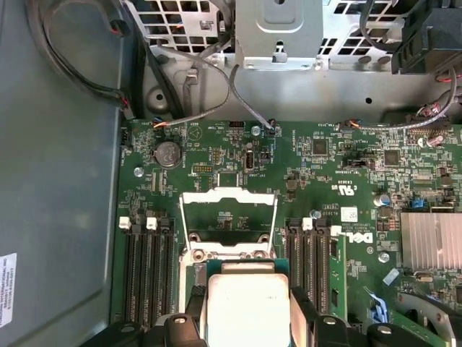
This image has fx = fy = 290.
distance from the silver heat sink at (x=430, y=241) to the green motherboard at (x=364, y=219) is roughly 4.8 cm
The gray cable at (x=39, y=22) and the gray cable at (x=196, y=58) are 13.7 cm apart.
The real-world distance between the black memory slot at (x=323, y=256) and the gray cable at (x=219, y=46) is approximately 18.4 cm.
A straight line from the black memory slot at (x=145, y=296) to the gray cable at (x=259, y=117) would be 15.8 cm long.
